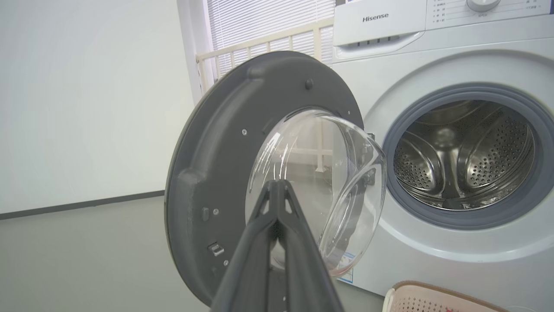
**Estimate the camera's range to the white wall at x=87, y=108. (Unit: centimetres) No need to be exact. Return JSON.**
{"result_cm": 104}

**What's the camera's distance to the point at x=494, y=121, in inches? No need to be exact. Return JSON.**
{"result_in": 24}

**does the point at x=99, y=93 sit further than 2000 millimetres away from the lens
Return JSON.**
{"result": false}

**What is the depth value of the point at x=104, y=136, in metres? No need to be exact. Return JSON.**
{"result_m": 1.10}

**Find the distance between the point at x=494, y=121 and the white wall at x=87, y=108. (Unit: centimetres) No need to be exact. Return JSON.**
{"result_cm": 169}

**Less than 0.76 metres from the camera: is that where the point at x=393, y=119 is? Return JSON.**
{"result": true}

